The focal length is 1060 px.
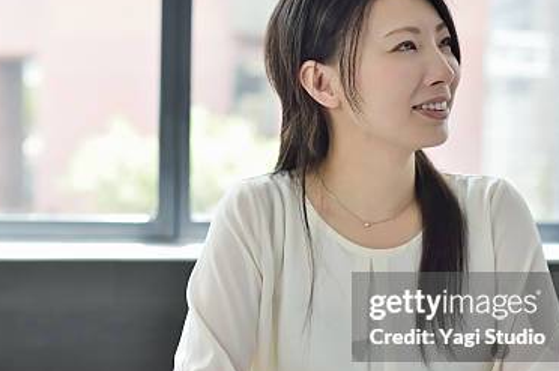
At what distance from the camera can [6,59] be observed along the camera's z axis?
2.79 meters

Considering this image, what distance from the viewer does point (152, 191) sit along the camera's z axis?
2.83 meters

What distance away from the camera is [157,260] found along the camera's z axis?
2.51 metres

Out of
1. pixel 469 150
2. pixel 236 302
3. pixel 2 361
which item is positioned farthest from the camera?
pixel 469 150

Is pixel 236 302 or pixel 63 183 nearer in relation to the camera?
pixel 236 302

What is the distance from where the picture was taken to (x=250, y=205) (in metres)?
1.76

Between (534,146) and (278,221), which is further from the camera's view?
(534,146)

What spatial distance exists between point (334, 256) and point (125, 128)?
1.23 metres

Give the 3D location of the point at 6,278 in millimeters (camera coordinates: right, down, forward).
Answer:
(-636, 217, 2471)

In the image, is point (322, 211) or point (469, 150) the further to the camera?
point (469, 150)

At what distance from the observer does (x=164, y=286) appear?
2.53 meters

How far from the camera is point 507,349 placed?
1.68m

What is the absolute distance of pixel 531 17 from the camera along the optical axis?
301 cm

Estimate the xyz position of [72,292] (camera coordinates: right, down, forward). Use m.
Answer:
(-0.49, 0.25, 2.49)

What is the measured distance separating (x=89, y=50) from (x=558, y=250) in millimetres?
1339

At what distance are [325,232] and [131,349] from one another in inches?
36.6

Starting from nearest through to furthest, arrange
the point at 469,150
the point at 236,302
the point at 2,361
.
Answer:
the point at 236,302 → the point at 2,361 → the point at 469,150

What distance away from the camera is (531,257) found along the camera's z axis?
1.74 meters

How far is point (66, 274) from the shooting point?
2.49m

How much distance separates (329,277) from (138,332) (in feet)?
3.00

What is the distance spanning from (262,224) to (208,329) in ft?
0.69

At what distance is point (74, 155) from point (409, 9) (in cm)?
135

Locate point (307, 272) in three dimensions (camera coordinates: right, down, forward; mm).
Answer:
(45, 142, 1727)
